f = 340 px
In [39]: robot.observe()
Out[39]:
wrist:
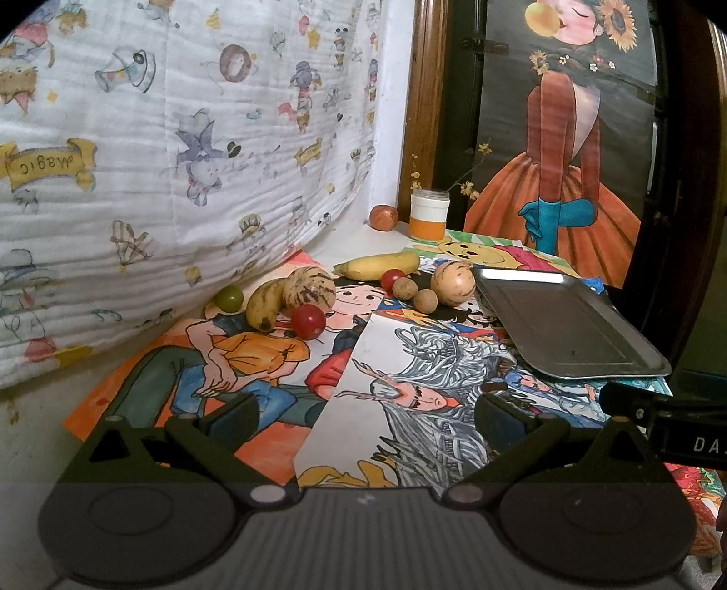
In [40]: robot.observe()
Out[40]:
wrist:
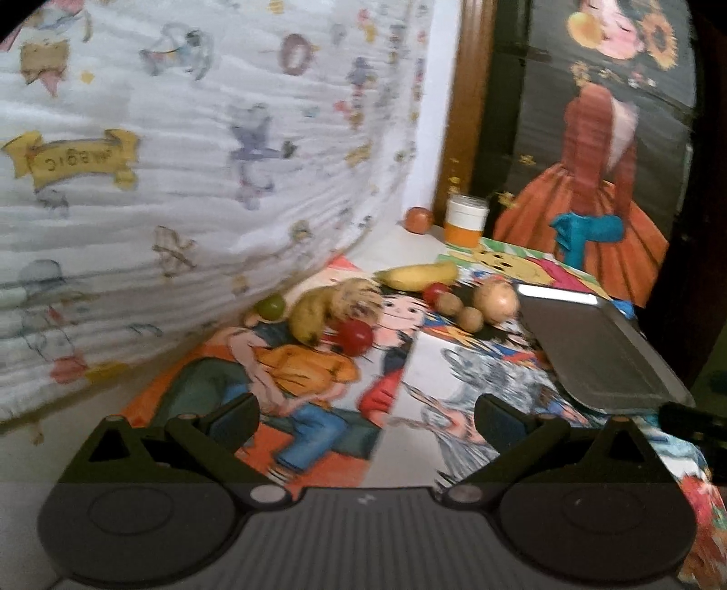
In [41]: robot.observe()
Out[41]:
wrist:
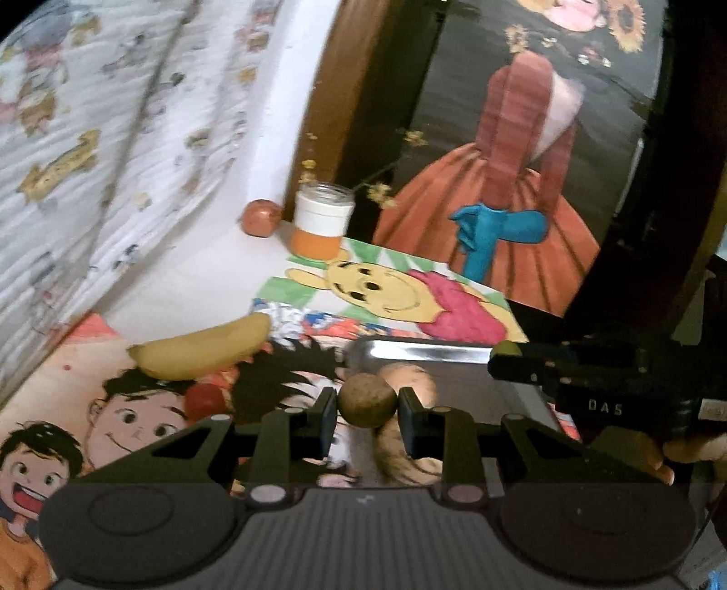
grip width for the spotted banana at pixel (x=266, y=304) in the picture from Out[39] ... 0.030 metres
